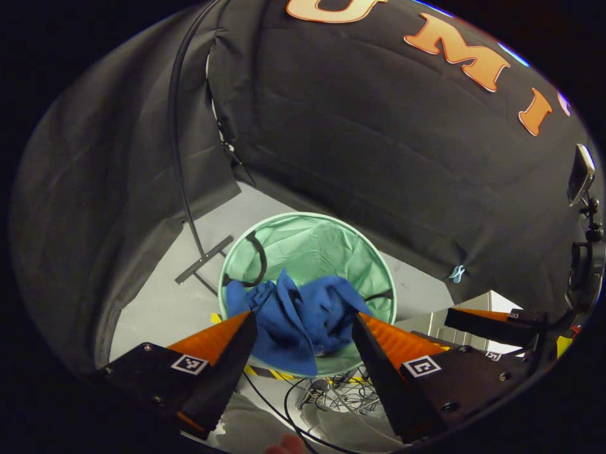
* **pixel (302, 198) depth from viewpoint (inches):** 40.6
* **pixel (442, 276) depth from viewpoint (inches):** 42.4
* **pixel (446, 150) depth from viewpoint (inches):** 21.5
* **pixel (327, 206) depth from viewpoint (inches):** 40.0
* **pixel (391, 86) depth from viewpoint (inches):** 17.2
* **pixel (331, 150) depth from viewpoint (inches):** 29.3
